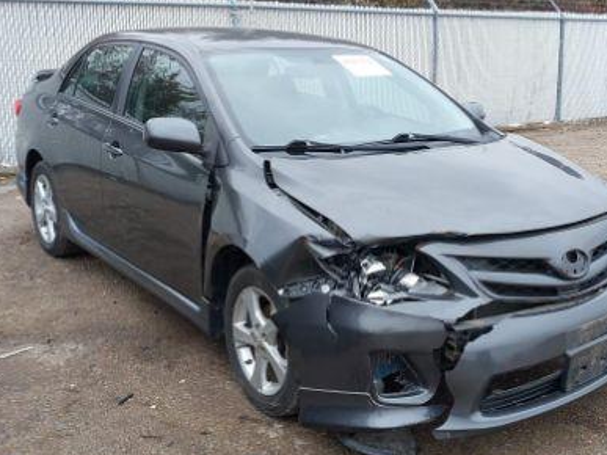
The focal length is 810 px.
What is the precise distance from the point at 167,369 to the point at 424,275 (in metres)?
1.79

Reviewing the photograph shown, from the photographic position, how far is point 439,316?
3030 mm

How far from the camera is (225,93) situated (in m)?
4.19

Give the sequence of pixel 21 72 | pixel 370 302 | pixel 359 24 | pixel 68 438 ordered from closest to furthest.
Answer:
1. pixel 370 302
2. pixel 68 438
3. pixel 21 72
4. pixel 359 24

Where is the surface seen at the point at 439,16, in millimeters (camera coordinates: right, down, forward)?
(2096, -3227, 12497)

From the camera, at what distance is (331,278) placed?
10.5ft

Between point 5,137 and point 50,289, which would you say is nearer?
point 50,289

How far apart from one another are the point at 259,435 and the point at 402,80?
94.2 inches

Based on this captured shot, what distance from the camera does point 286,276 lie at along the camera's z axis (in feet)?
11.0

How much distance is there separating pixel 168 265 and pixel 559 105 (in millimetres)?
11559

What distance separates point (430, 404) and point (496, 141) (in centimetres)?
185

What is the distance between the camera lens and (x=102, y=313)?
5.22 m

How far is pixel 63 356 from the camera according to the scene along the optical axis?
4.58 m

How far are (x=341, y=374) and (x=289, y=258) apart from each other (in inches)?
20.5

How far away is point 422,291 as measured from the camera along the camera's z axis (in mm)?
3131

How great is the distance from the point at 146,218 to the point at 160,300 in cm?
68

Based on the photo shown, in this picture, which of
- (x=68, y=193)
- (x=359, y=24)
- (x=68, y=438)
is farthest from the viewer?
(x=359, y=24)

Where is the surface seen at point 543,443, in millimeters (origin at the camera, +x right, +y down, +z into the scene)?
(1076, 968, 3535)

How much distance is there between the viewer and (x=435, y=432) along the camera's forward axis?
122 inches

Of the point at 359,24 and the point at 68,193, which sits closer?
the point at 68,193

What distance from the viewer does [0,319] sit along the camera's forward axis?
512 centimetres

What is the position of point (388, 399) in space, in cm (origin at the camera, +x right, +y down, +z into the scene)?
(33, 67, 314)
